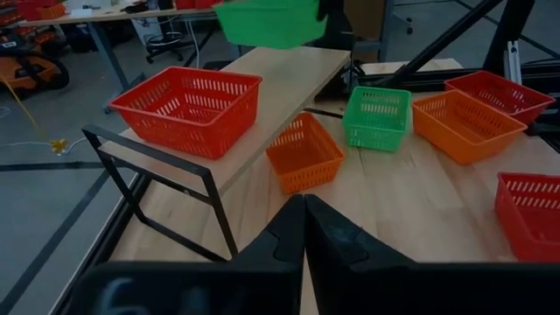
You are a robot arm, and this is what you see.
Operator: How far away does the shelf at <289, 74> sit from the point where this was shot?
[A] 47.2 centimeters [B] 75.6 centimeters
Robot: [A]
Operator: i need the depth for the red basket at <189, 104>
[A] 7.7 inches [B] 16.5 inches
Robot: [B]
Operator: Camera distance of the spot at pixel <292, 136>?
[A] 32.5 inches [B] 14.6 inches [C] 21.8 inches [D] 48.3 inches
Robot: [C]
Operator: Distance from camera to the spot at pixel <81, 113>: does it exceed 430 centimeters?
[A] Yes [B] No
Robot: [B]
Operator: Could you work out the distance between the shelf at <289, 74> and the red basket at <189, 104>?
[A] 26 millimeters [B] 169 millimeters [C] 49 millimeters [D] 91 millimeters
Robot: [B]
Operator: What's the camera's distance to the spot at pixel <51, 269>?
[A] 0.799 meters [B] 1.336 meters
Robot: [B]
